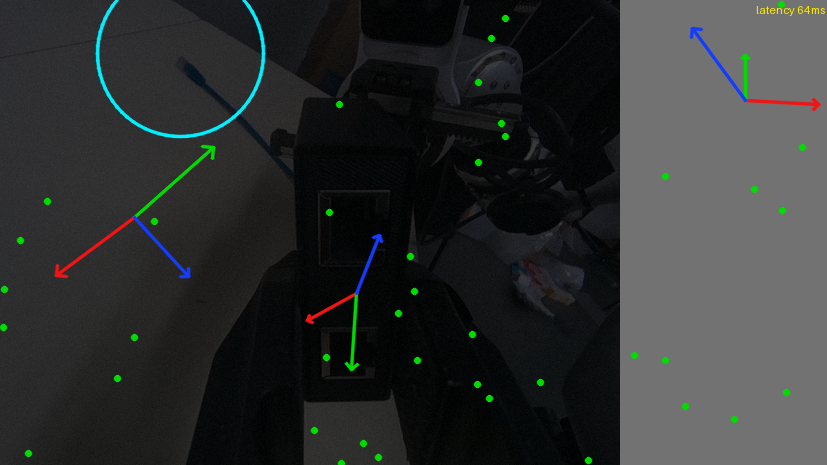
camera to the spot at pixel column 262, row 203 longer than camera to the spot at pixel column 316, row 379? yes
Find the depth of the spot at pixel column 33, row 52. 310 mm
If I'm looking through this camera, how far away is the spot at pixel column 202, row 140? 344 mm
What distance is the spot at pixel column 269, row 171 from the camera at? 363 mm
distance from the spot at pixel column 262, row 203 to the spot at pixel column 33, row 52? 225 mm
